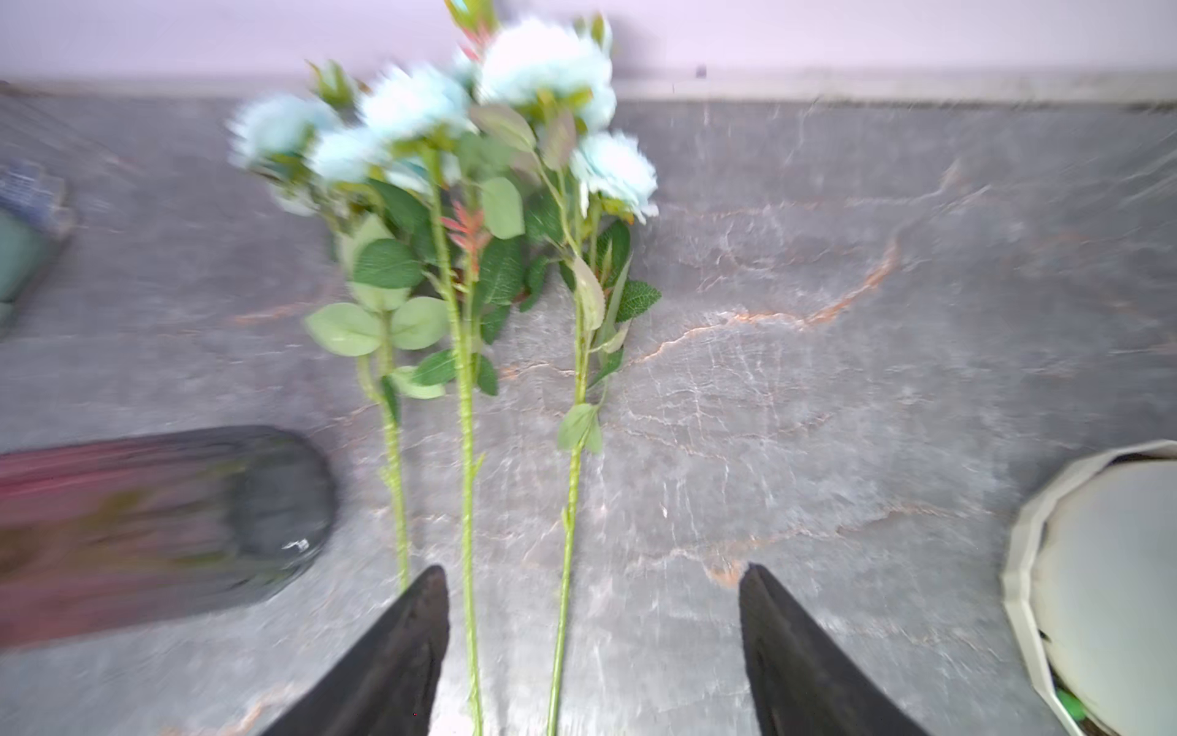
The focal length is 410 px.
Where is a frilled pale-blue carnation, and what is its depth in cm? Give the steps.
Location: (610, 167)
Endpoints: (570, 163), (657, 183)
Span in the image = √((657 - 570)² + (183 - 163)²) = 89 px
Real span ≈ 5.2 cm
Depth = focal length × real span / span in the image = 410 × 5.2 / 89 = 24.0 cm
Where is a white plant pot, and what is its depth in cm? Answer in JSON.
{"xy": [1073, 538], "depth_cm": 21.3}
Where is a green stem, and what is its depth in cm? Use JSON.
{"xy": [460, 325], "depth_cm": 25.4}
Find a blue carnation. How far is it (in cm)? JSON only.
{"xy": [271, 124], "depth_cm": 28.2}
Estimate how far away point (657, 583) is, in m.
0.247
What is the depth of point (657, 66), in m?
0.289
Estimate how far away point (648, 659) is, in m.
0.240
